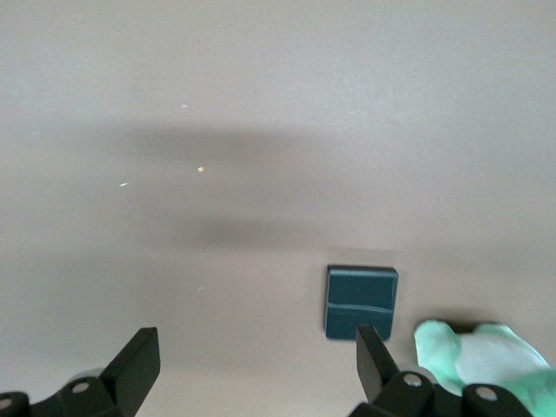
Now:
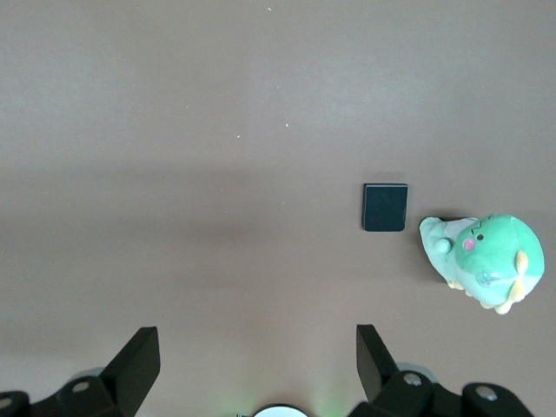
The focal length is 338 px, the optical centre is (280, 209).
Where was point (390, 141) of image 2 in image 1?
[373, 199]
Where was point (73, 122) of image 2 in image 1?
out of view
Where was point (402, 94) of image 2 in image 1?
[397, 122]
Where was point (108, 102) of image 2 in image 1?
out of view
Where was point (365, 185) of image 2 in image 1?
[329, 269]
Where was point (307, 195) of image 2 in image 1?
[234, 277]
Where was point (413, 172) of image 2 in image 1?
[408, 251]
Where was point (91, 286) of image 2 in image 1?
out of view
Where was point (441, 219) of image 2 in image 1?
[451, 324]
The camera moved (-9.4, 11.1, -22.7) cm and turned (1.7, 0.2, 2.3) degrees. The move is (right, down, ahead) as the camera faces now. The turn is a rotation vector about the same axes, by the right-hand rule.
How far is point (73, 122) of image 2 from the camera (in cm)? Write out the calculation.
Match in image 1: out of view, so can't triangulate
Depth by eye ≈ 57.1 cm
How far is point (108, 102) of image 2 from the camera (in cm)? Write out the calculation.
Match in image 1: out of view, so can't triangulate
Depth by eye ≈ 56.2 cm
